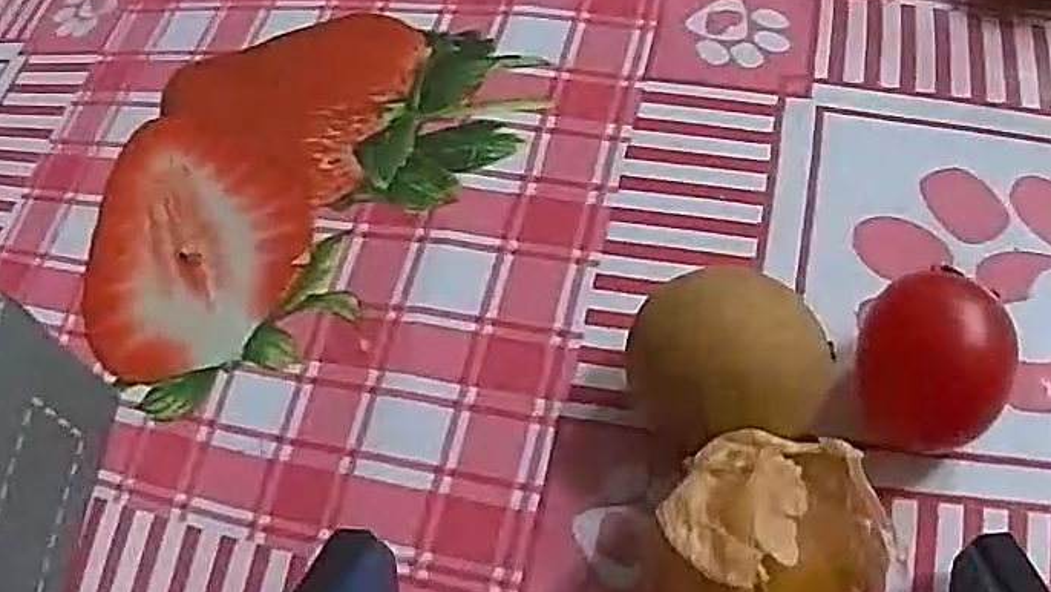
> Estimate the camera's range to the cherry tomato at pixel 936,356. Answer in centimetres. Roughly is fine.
Roughly 12 centimetres.
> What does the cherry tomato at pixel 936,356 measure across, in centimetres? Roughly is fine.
2 centimetres, roughly.
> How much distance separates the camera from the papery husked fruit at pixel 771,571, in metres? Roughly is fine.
About 0.10 metres.
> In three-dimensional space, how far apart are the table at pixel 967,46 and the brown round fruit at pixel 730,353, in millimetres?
Close to 90 millimetres.
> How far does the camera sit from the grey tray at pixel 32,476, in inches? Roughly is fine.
It's 5 inches away.
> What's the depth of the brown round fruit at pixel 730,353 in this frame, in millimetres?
Estimated at 118 millimetres.
